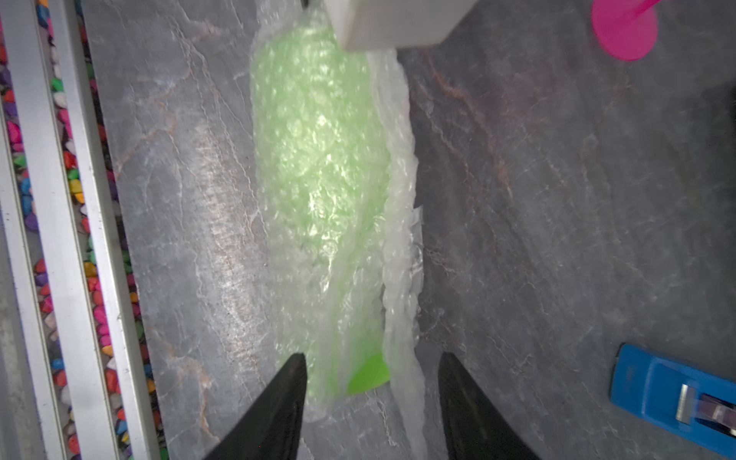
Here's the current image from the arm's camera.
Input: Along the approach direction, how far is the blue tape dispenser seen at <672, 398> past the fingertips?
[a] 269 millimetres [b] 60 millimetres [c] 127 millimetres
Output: b
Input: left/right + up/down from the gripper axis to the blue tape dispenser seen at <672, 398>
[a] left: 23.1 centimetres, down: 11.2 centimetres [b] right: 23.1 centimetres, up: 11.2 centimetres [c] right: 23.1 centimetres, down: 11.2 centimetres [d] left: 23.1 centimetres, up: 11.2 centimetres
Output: c
